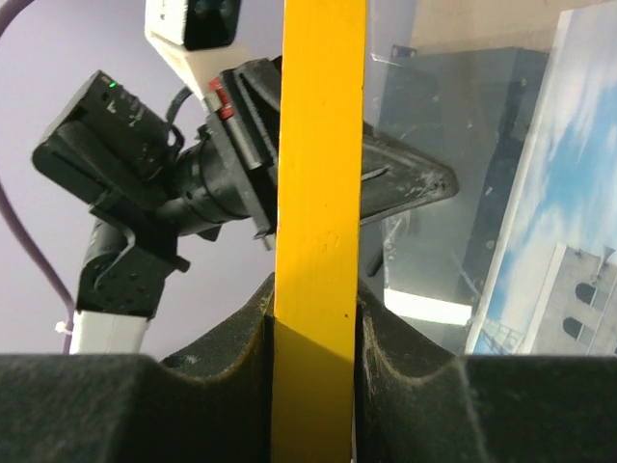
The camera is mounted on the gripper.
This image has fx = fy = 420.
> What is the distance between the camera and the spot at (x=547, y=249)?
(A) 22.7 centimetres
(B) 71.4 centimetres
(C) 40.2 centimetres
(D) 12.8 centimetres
C
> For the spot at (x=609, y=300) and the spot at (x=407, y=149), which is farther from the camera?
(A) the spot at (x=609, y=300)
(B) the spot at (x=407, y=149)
A
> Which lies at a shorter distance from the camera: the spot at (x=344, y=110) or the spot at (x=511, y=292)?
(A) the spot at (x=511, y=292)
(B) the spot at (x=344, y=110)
B
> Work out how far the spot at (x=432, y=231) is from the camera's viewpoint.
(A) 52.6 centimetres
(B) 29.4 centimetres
A
